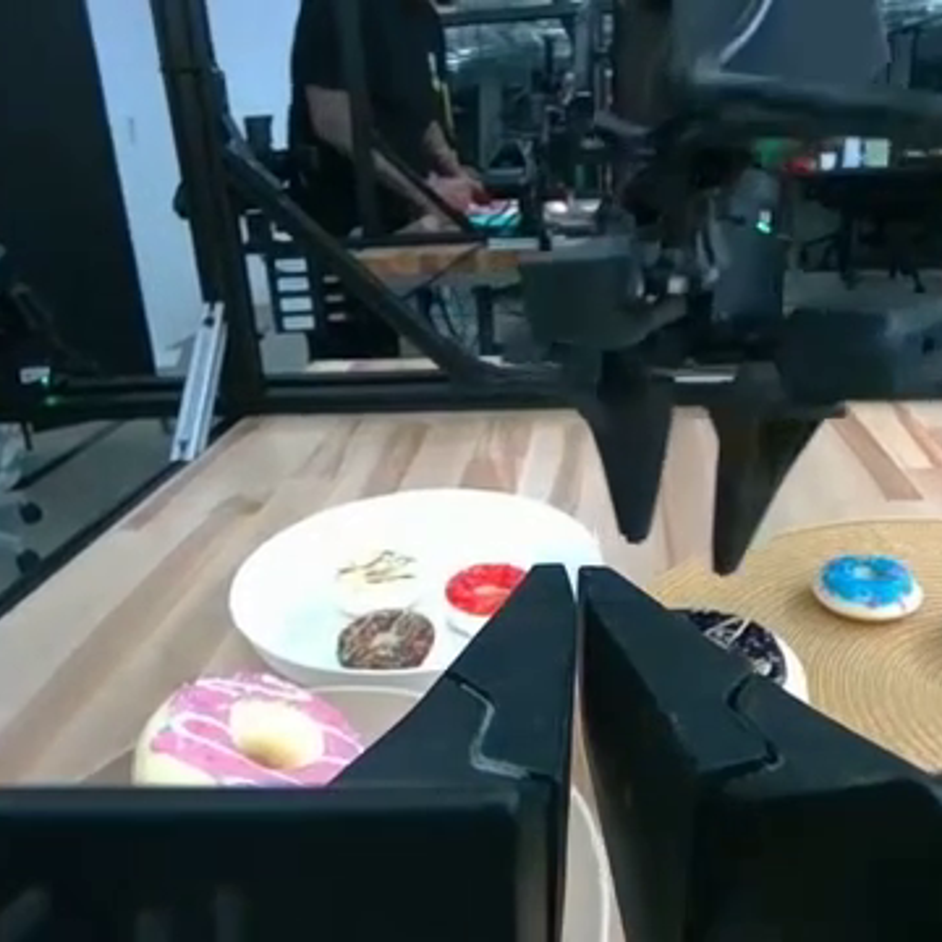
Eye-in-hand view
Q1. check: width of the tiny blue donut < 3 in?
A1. yes

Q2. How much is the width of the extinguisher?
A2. I can't tell, because I don't see any extinguisher.

